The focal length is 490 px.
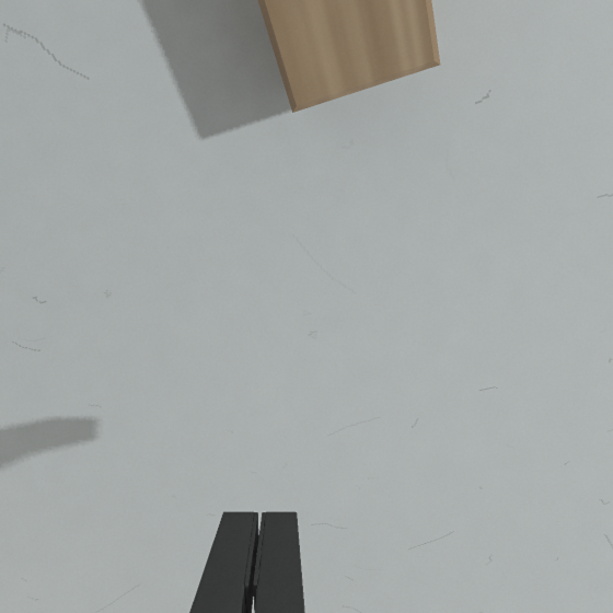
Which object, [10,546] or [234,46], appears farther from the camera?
[10,546]

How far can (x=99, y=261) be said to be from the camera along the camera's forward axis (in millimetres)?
144

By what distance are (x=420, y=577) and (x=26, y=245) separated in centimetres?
23.6

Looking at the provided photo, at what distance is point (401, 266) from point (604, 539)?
0.609 feet

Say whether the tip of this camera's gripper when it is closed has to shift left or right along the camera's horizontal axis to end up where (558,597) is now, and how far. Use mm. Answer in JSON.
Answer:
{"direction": "right", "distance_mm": 146}

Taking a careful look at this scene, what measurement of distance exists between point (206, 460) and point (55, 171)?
0.12m

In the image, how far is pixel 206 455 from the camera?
195 mm

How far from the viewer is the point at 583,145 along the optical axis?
125 mm

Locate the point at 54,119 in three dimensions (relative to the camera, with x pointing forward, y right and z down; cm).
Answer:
(12.1, -6.3, -4.6)

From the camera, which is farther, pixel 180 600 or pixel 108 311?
pixel 180 600

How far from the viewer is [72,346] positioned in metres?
0.16

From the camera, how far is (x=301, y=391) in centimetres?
17.5

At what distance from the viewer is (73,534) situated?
22.7 centimetres

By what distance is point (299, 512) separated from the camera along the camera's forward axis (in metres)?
0.22

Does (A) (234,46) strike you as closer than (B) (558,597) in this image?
Yes

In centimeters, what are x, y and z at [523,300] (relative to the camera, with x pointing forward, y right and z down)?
(15.2, 6.8, -0.2)

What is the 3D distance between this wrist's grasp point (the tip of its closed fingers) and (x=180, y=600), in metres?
0.20

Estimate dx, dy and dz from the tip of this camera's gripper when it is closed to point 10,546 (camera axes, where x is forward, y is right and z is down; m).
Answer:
(0.124, -0.131, 0.065)

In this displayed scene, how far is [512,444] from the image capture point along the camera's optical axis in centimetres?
19.1

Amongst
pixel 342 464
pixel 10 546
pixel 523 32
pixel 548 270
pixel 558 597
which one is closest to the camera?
pixel 523 32

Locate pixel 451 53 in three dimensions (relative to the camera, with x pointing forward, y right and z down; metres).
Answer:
(0.113, 0.034, -0.059)

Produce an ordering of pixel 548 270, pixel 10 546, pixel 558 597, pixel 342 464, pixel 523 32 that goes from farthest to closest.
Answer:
pixel 558 597
pixel 10 546
pixel 342 464
pixel 548 270
pixel 523 32

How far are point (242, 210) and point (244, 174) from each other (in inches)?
0.41

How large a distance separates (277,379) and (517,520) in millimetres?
137

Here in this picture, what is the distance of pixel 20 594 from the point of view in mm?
260

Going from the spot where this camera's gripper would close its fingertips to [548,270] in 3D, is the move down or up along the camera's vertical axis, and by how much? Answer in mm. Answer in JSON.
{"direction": "up", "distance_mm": 61}

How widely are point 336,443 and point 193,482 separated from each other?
6.4 cm
